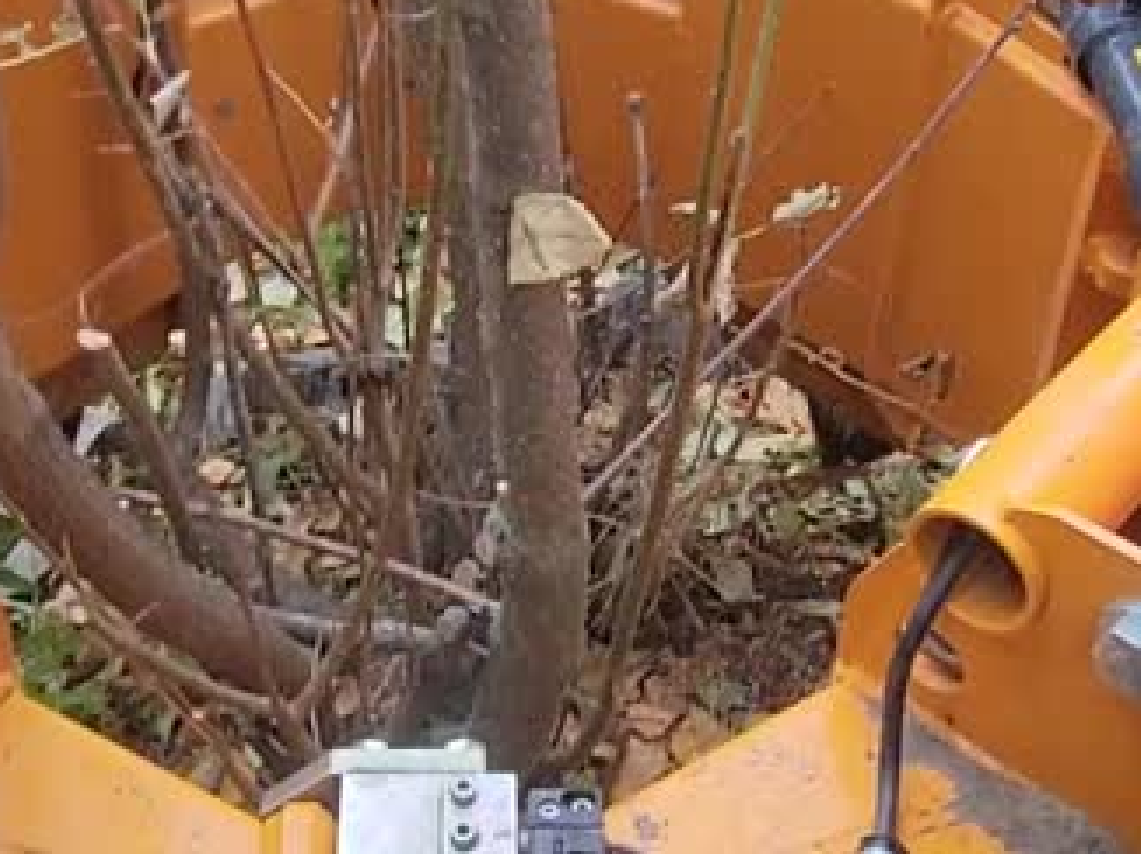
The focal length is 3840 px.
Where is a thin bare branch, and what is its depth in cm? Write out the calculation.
Pixel: (330, 551)
Endpoints: (117, 491), (498, 603)
Apparent size = sqrt((498 - 117)^2 + (603 - 491)^2) = 397 px
Real size ≈ 16.8 cm
Distance from the camera = focal length * real size / apparent size = 3840 * 16.8 / 397 = 162.5 cm
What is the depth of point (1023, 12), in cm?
178.1
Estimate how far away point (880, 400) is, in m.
1.993
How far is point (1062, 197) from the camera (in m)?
1.789
